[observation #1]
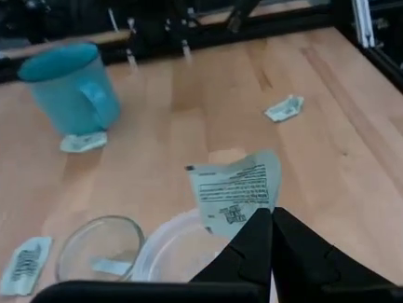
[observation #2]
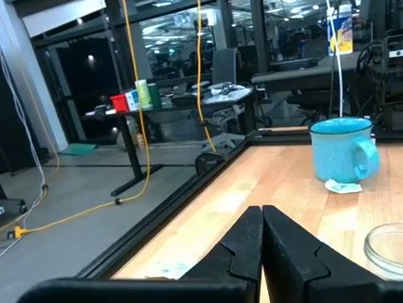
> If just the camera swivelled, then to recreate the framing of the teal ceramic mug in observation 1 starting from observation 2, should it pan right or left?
Right.
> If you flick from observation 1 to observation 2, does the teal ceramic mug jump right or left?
Right.
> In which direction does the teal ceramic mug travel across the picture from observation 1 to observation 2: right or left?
Right.
